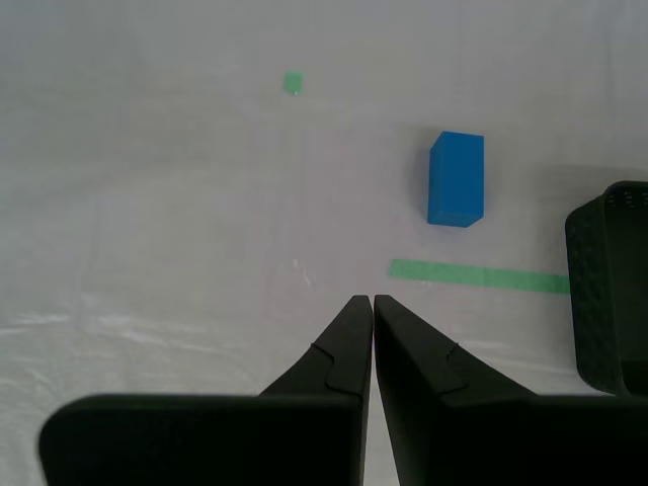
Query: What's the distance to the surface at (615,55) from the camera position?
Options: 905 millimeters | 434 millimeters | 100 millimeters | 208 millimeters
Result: 434 millimeters
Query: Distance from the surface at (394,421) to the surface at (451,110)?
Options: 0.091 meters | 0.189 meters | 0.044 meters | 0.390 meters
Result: 0.390 meters
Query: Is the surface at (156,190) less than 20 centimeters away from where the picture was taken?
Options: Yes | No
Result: No
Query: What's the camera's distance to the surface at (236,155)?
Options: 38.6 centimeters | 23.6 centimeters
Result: 38.6 centimeters
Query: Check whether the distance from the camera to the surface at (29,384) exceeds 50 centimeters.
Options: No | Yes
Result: No
